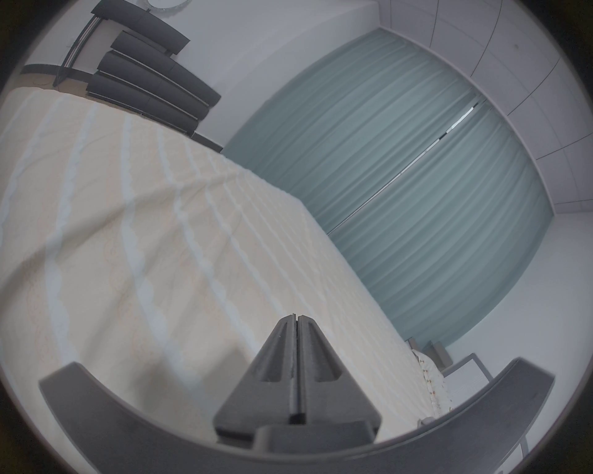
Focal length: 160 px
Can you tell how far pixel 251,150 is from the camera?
164.0 centimetres.
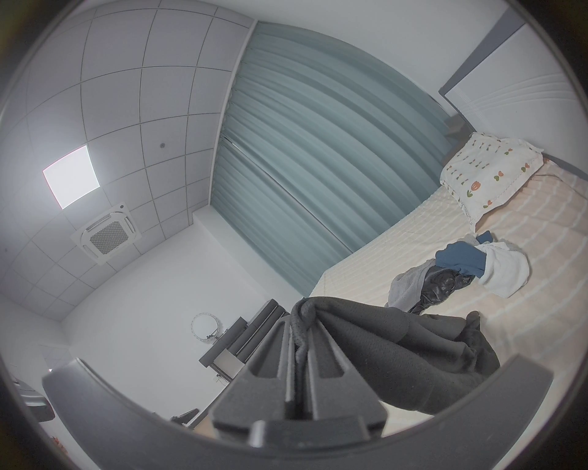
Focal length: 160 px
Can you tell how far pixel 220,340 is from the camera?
205.6 centimetres.
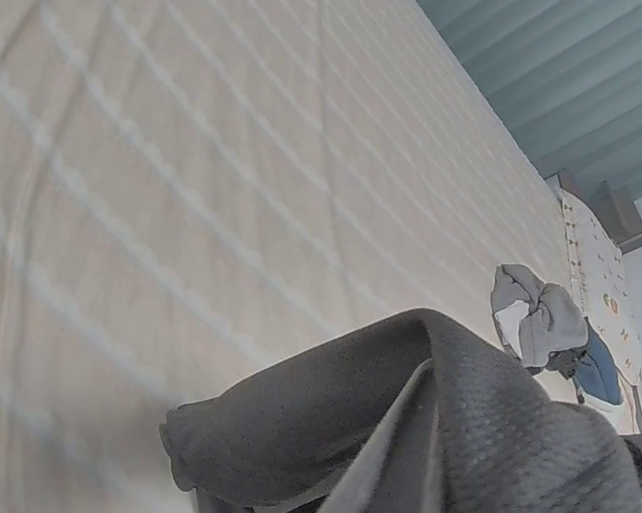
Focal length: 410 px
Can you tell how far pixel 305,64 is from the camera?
59.2 centimetres.
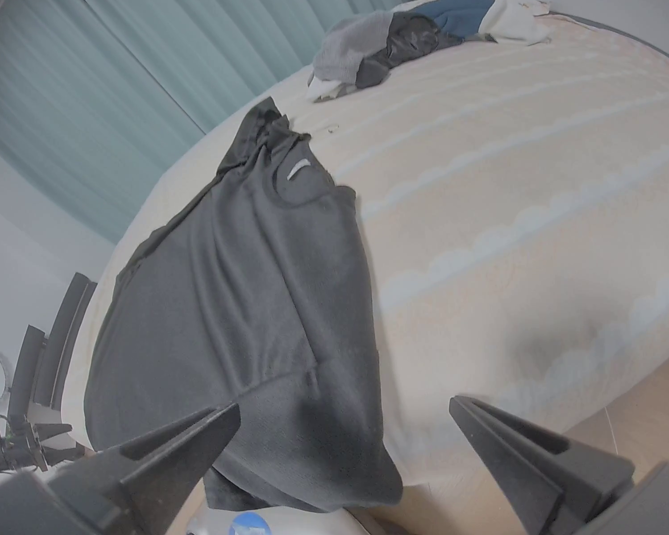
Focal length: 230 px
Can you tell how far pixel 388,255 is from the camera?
14.1 centimetres.
